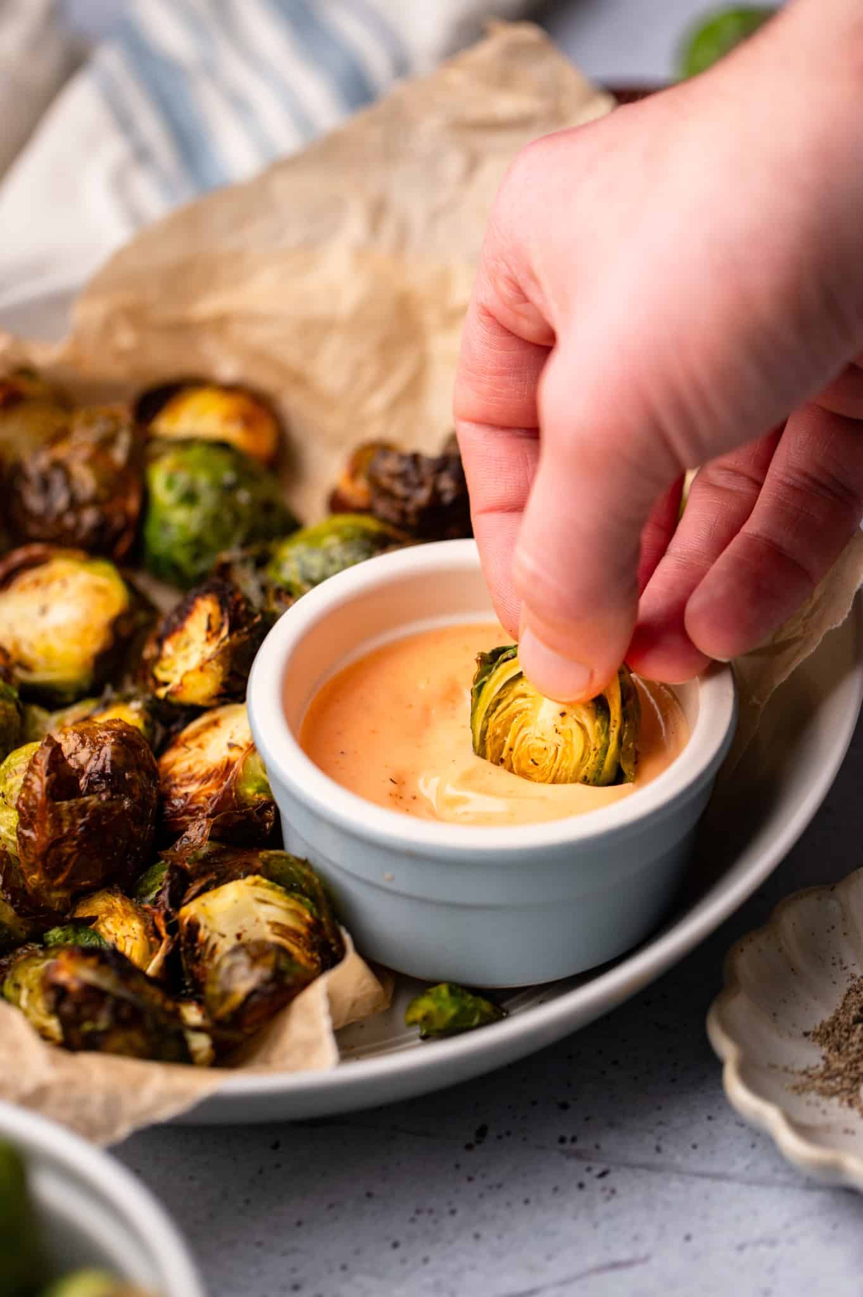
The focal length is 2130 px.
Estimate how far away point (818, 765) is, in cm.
39.3
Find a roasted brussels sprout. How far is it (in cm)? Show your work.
Pixel: (86, 811)
Endpoints: (50, 905), (118, 720)
Size in pixels = √((118 - 50)² + (905 - 720)²) = 197 px
True size ≈ 3.6 cm
Distance = focal length × true size / size in pixels = 2130 × 3.6 / 197 = 38.9 cm
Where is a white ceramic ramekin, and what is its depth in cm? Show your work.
Pixel: (470, 864)
Endpoints: (264, 642), (642, 938)
Size in pixels = √((642 - 264)² + (938 - 642)²) = 480 px
True size ≈ 8.3 cm
Distance = focal length × true size / size in pixels = 2130 × 8.3 / 480 = 36.8 cm
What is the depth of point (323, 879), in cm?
38.0
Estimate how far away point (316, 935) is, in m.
0.368
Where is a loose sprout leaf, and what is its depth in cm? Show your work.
Pixel: (450, 1011)
Endpoints: (404, 1013), (504, 1009)
Size in pixels = √((504 - 404)² + (1013 - 1009)²) = 100 px
True size ≈ 1.7 cm
Distance = focal length × true size / size in pixels = 2130 × 1.7 / 100 = 36.2 cm
